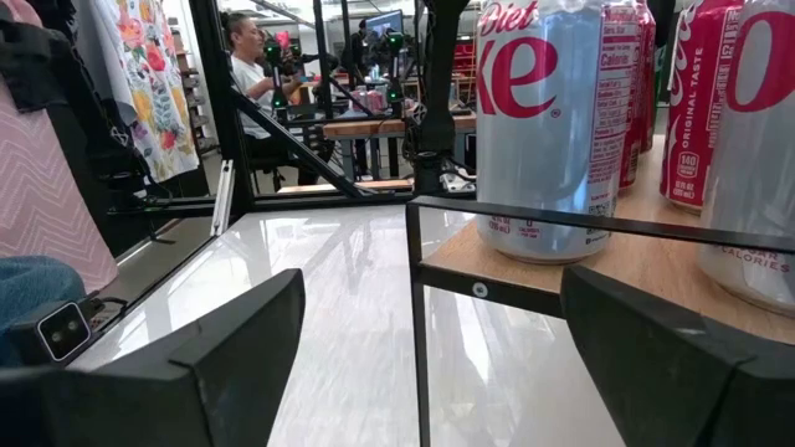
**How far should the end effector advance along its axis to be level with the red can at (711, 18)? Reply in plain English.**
The gripper's remaining advance to be level with the red can at (711, 18) is 13.3cm.

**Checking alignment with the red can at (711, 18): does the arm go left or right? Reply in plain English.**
To reach the red can at (711, 18), the hand has to go right.

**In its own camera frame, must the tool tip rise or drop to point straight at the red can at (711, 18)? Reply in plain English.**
In this camera frame, the fingers aim at the red can at (711, 18) once they move up.

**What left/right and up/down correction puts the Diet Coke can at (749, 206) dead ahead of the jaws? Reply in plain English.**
The horizontal and vertical correction to target the Diet Coke can at (749, 206) is 11.5cm right and 1.2cm up.

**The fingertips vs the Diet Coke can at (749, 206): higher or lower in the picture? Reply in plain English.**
The fingertips are lower in the picture.

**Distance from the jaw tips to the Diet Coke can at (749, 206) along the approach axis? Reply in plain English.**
In the pointing direction, the distance still to close between the jaws and the Diet Coke can at (749, 206) is 4.1cm.

